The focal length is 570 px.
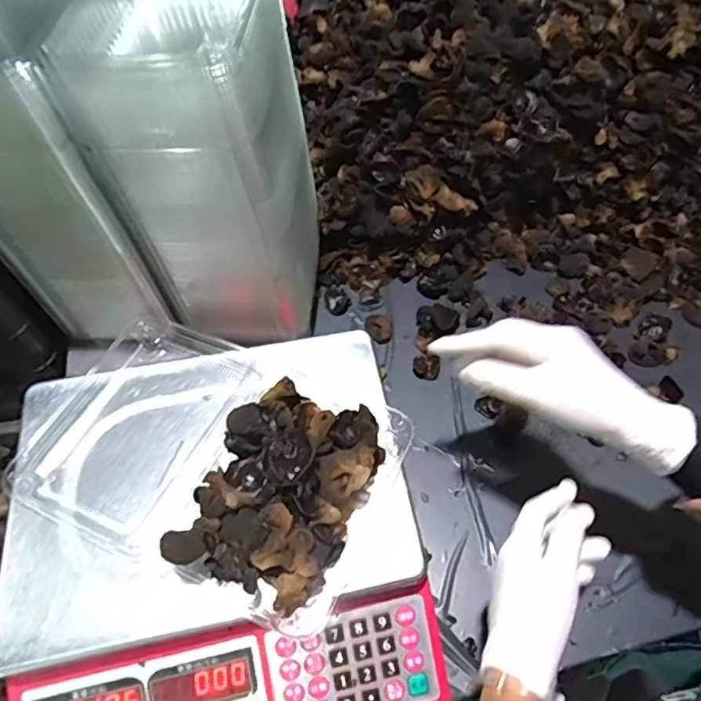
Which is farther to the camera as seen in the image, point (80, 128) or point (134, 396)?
point (134, 396)

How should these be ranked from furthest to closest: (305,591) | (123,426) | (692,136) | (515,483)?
(692,136) → (515,483) → (123,426) → (305,591)

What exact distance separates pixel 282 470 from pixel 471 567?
224mm

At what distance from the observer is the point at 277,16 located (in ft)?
1.517

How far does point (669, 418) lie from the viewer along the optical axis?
1.237 ft

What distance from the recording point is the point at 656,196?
0.664m

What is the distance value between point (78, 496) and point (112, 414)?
0.228 feet

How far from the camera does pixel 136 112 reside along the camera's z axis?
15.77 inches

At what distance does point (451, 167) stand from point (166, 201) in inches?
12.90

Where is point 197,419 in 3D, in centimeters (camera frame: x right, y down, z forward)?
(-12.4, 5.6, 47.7)

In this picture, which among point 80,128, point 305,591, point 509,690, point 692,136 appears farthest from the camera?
point 692,136

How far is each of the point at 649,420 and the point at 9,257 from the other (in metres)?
0.553

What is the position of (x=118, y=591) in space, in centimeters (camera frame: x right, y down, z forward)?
(-16.0, 16.7, 41.0)

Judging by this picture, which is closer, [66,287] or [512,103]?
[66,287]

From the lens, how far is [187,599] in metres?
0.406

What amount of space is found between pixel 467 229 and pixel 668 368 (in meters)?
0.278

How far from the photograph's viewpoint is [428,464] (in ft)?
1.853

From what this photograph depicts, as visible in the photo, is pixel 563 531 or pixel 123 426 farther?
pixel 123 426

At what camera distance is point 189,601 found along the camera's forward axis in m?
0.406

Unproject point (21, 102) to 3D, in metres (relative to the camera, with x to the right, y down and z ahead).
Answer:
(-0.220, -0.167, 0.402)

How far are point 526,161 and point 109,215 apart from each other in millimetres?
428

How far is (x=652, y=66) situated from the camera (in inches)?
24.15

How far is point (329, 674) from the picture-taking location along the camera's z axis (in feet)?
1.388
